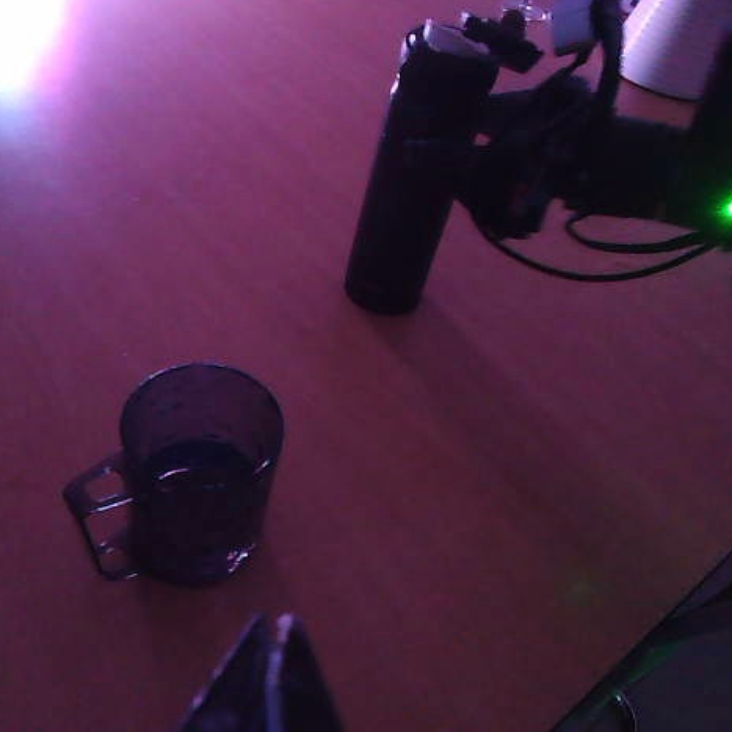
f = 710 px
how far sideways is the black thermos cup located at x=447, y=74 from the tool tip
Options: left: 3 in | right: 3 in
right: 3 in

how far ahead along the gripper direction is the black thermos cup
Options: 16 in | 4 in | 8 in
16 in

